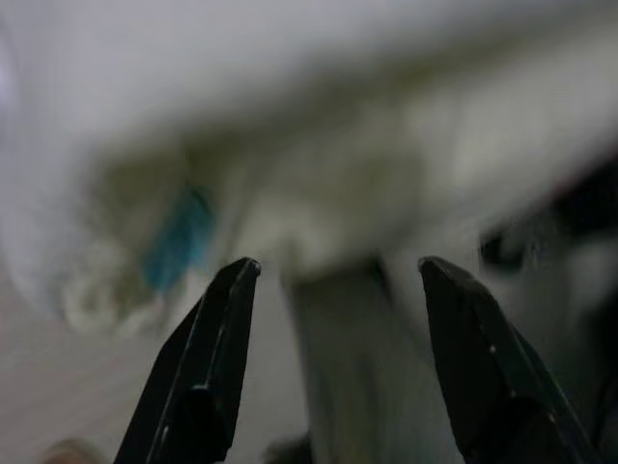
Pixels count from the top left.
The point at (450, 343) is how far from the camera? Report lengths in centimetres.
9 cm
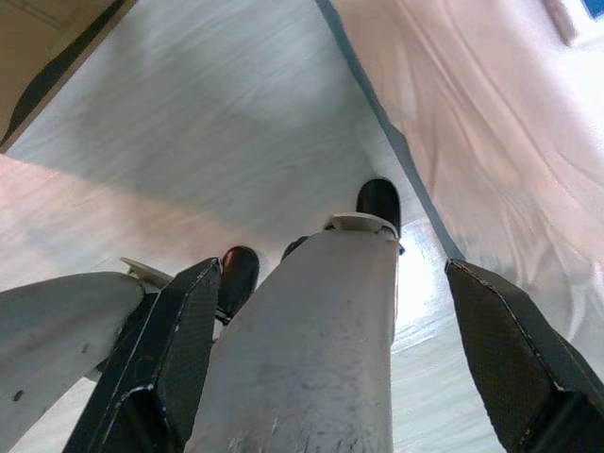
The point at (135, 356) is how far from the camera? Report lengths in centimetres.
7 cm
